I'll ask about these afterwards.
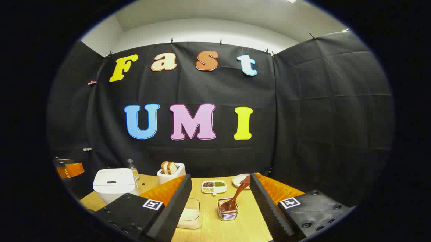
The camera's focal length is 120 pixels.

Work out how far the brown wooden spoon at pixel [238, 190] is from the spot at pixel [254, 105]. 83.9 cm
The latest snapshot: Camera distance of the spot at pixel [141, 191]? 50.2 cm
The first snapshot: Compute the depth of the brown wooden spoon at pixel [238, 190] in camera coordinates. 39.0 cm
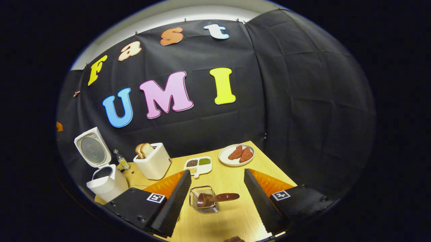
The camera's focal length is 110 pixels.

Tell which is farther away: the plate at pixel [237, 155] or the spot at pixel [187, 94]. the spot at pixel [187, 94]
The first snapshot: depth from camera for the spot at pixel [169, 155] 84.5 cm
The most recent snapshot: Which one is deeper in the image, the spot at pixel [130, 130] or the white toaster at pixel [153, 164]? the spot at pixel [130, 130]
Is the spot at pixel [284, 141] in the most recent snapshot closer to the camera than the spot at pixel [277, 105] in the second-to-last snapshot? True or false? true
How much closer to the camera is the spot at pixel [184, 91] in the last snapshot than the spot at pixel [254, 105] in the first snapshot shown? 34.0 cm
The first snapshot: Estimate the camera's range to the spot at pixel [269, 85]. 110.3 cm
